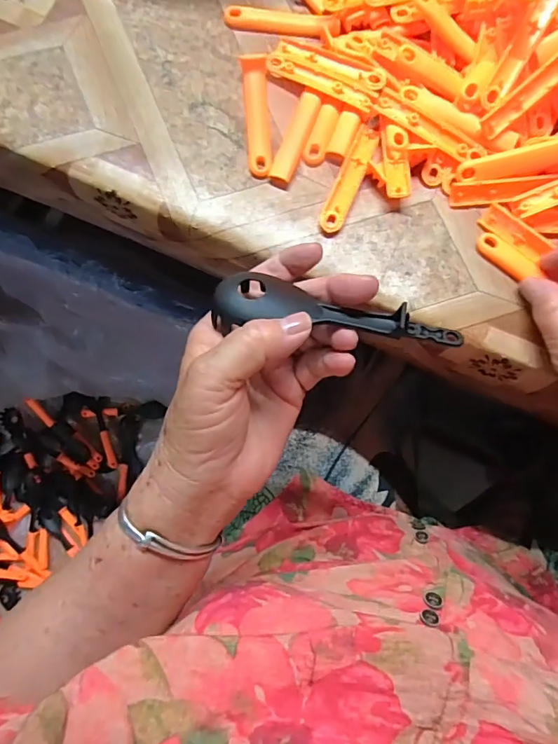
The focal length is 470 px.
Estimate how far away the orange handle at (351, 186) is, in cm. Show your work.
Edges: (372, 127), (325, 235)
Physical span ≈ 7.4 cm
Span in the image = √((372 − 325)² + (235 − 127)²) = 118 px
Depth = focal length × physical span ÷ span in the image = 470 × 7.4 ÷ 118 = 29.5 cm
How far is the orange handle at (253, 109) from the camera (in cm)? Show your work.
Edges: (252, 55), (262, 179)
Physical span ≈ 7.9 cm
Span in the image = √((262 − 252)² + (179 − 55)²) = 124 px
Depth = focal length × physical span ÷ span in the image = 470 × 7.9 ÷ 124 = 29.9 cm
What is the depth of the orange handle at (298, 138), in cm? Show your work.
Edges: (314, 93), (277, 183)
Physical span ≈ 6.2 cm
Span in the image = √((314 − 277)² + (183 − 93)²) = 97 px
Depth = focal length × physical span ÷ span in the image = 470 × 6.2 ÷ 97 = 30.0 cm
